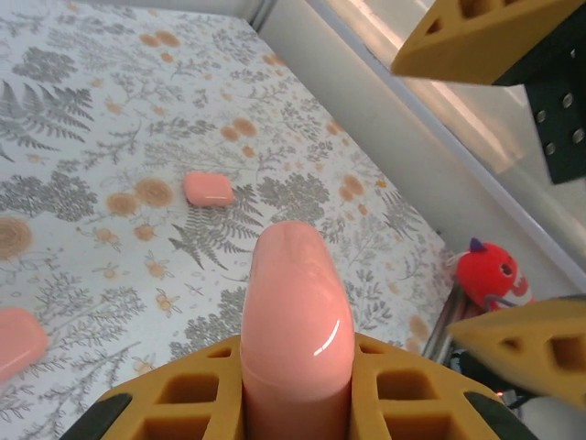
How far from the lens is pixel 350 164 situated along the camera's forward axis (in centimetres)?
68.6

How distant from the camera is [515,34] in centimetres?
12.8

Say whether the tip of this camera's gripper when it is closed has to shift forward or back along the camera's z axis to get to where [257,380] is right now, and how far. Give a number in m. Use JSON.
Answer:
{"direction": "back", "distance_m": 0.029}

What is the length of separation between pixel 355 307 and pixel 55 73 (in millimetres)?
470

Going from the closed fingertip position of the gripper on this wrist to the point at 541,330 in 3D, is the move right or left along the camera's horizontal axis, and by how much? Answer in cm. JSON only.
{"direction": "right", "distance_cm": 7.4}

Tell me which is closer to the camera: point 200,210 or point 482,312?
point 200,210

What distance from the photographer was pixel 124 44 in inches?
20.59

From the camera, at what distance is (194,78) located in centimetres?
57.0

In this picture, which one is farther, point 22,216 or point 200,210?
point 200,210

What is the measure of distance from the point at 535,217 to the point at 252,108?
0.598 meters

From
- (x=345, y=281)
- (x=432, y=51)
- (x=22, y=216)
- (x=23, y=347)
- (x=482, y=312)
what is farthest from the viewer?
(x=482, y=312)

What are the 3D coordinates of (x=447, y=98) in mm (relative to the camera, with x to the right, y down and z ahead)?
(321, -246, 725)

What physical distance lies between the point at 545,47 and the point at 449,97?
646 millimetres

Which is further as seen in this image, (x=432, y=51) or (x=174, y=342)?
(x=174, y=342)

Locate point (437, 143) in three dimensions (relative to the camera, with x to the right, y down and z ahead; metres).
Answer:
(0.315, -0.163, 0.764)

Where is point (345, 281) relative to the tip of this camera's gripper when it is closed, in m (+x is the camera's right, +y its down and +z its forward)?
(0.076, 0.050, 0.401)

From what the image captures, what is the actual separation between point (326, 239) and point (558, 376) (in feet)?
1.375

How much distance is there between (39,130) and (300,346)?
0.420 m

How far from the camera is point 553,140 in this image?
159 mm

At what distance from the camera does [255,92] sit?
647 mm

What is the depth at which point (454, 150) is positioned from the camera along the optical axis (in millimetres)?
745

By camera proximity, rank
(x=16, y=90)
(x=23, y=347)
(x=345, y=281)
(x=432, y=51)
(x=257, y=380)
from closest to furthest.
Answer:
(x=257, y=380) < (x=432, y=51) < (x=23, y=347) < (x=16, y=90) < (x=345, y=281)

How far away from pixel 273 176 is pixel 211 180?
126 mm

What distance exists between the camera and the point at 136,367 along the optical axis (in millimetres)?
298

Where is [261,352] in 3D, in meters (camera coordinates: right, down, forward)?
(-0.005, 0.023, 0.063)

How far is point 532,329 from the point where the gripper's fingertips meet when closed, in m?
0.073

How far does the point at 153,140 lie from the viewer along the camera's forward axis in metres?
0.449
